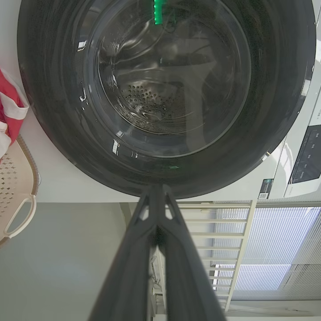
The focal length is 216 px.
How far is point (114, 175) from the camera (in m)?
0.458
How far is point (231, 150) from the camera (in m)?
0.414
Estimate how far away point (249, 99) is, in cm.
37.3
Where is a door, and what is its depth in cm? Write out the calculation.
Position in the image: (58, 111)
Edges: (30, 99), (302, 99)
Span in pixels = 302 - 30 = 272 px
True span ~ 45.6 cm
Distance from the camera = focal length * true span / span in pixels = 216 * 45.6 / 272 = 36.2 cm
